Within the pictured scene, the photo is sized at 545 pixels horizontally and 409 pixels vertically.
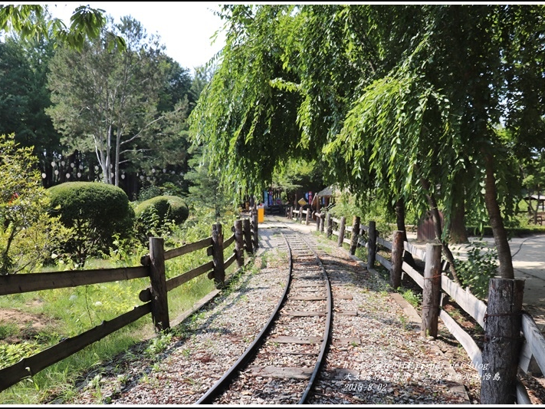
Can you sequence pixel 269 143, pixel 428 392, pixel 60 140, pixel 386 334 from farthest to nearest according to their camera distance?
pixel 60 140 > pixel 269 143 > pixel 386 334 > pixel 428 392

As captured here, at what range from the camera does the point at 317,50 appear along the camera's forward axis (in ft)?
21.4

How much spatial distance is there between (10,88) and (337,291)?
113 feet

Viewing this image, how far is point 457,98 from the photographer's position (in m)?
4.43

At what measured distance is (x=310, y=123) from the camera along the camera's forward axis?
22.9 feet

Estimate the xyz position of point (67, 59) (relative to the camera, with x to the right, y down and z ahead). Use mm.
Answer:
(-13266, -9358, 24545)

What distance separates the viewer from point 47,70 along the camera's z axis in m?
35.6

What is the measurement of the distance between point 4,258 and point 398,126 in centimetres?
569

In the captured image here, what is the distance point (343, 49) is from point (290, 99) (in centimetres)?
270

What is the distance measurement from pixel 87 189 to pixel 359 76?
6848 mm

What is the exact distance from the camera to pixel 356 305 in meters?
6.60

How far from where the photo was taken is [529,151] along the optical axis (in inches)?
221

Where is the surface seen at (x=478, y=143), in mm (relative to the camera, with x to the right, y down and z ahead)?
(2337, -695, 4264)

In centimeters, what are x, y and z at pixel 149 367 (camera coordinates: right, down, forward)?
(-133, 176, 409)

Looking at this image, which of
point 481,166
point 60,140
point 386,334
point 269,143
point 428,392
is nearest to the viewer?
point 428,392

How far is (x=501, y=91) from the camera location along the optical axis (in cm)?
449

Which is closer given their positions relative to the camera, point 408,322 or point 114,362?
point 114,362

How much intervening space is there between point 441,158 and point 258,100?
4917mm

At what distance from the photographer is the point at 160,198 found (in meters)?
16.8

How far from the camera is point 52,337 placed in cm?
481

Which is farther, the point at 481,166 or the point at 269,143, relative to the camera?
the point at 269,143

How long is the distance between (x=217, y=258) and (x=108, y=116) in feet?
73.5
